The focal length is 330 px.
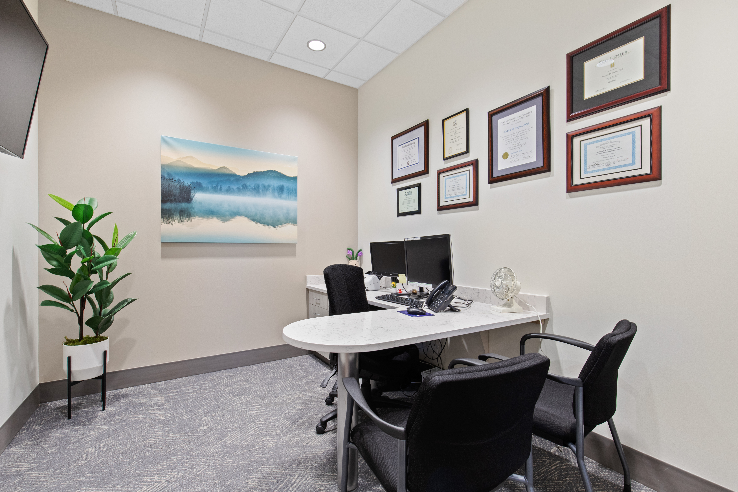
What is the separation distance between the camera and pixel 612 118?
5.82 feet

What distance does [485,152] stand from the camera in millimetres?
2461

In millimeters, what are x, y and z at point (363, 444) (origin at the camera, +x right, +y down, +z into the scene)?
(-22, 741, 1233)

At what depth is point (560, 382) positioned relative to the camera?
4.22 feet

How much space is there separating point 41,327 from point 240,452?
1980 mm

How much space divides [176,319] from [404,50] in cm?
334

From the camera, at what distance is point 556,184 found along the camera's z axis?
2.03 meters

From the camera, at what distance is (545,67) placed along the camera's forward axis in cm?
209

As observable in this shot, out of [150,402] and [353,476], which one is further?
[150,402]

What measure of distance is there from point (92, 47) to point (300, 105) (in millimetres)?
1788

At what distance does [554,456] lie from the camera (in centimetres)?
186

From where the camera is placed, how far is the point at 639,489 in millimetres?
1595

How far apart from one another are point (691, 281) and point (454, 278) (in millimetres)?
1445

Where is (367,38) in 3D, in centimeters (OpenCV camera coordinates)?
(-2, -192, 305)

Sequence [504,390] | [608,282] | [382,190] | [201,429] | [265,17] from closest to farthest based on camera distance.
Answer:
[504,390] < [608,282] < [201,429] < [265,17] < [382,190]

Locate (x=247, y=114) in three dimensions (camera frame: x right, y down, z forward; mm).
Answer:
(-1241, -1345, 3379)

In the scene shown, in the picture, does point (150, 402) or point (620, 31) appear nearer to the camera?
point (620, 31)

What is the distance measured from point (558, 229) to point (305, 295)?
2.58 meters

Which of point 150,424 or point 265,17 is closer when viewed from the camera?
point 150,424

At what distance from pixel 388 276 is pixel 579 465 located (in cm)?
206

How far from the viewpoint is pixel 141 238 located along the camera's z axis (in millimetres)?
2885

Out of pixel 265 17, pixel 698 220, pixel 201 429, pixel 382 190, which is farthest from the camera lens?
pixel 382 190

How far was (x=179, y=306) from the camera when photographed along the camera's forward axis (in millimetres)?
3023
